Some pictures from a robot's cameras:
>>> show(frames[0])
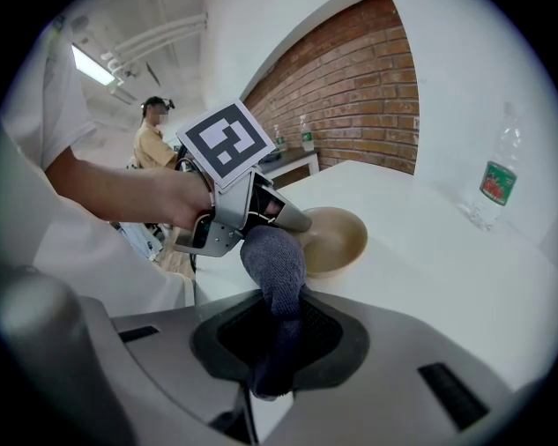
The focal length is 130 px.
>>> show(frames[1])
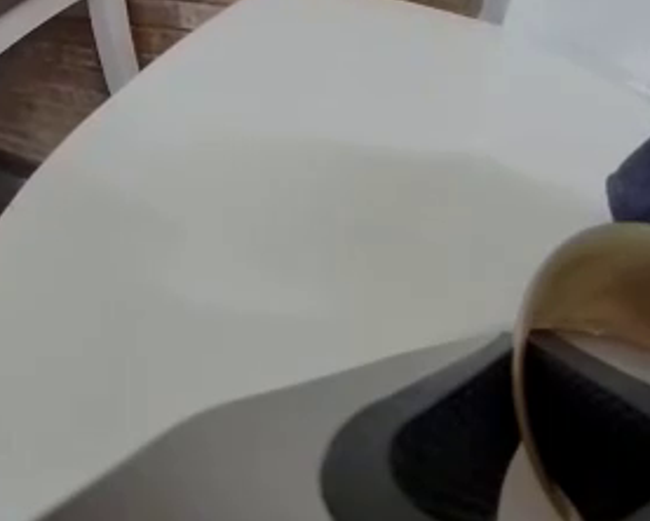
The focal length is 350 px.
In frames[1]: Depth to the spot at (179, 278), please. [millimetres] Approximately 157 mm
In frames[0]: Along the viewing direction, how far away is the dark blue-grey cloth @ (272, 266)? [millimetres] Approximately 96 mm
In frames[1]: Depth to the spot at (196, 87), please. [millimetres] Approximately 221 mm
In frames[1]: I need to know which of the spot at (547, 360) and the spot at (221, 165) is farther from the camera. The spot at (221, 165)
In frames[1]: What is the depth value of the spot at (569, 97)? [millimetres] Approximately 220 mm
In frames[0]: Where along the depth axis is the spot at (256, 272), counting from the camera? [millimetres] Approximately 100 mm
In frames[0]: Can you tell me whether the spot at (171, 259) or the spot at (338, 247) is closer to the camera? The spot at (338, 247)
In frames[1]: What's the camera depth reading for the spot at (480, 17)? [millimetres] Approximately 422 mm
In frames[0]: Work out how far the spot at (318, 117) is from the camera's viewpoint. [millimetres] Approximately 648 mm
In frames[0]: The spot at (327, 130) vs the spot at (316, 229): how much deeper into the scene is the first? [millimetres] Approximately 445 mm
